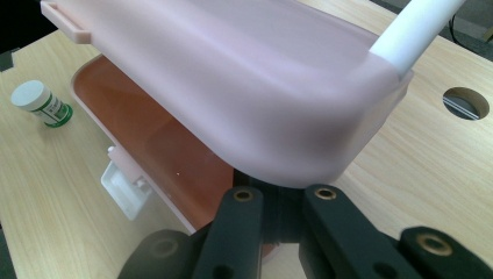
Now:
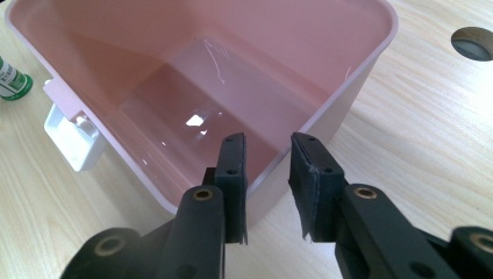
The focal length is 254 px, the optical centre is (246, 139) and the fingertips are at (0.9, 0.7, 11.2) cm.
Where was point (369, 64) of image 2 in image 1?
[364, 143]
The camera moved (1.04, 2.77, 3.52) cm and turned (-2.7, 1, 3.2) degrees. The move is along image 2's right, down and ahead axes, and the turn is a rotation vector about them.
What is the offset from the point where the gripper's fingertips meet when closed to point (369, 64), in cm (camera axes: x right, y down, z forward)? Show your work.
Same point in image 1: (364, 143)
Lens distortion: small
Corrected for the turn = (364, 143) rotated by (2.7, -1, -3.2) degrees = (358, 125)
Shift in y = 125 − 64 = 61 px
Pixels from centre = 125 − 139 = -14 px
Depth = (focal length × move down − pixels from centre × move ahead) / shift = (254 × 2.77 − (-14) × 3.52) / 61 = (703.58 − (-49.28)) / 61 = 752.86 / 61 = 12.3 cm
Right of the camera = (x − centre x) × depth / focal length = (369 − 246) × 12.3 / 254 = 6.0 cm
Down from the camera = (y − centre y) × depth / focal length = (64 − 139) × 12.3 / 254 = -3.6 cm
From the fingertips = (right, down, depth) − fingertips = (6.0, -3.6, 12.3) − (0.9, 0.7, 11.2) = (5.1, -4.3, 1.1) cm
Would the fingertips close on that exact spot? no
